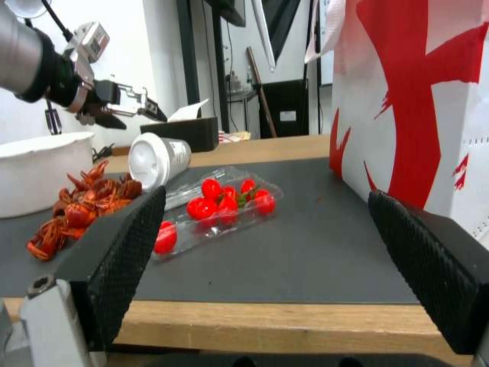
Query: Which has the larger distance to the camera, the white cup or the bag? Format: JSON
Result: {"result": "white cup"}
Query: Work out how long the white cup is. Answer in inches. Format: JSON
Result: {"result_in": 5.0}
